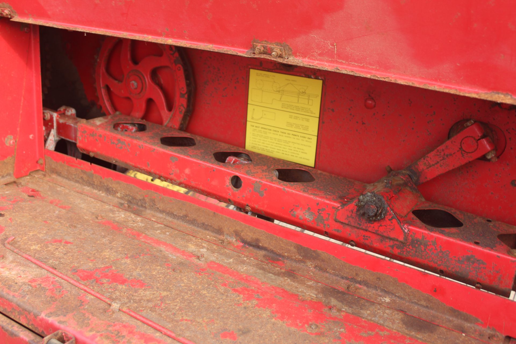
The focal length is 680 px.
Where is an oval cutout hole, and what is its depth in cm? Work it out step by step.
Pixel: (437, 218)
Endpoints: (412, 212), (462, 224)
Span in the image = √((462 − 412)² + (224 − 212)²) = 51 px
Physical span ≈ 10.1 cm
Depth = focal length × physical span / span in the image = 680 × 10.1 / 51 = 134.7 cm
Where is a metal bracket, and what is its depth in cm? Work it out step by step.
Pixel: (269, 50)
Endpoints: (253, 46), (288, 57)
Span in the image = √((288 − 253)² + (57 − 46)²) = 37 px
Physical span ≈ 6.2 cm
Depth = focal length × physical span / span in the image = 680 × 6.2 / 37 = 113.9 cm
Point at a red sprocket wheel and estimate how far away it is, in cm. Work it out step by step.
Pixel: (144, 81)
Endpoints: (99, 57), (191, 107)
Span in the image = √((191 − 99)² + (107 − 57)²) = 105 px
Physical span ≈ 25.5 cm
Depth = focal length × physical span / span in the image = 680 × 25.5 / 105 = 165.1 cm
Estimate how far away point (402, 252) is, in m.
1.25
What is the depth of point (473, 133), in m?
1.22
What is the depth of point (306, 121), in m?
1.44
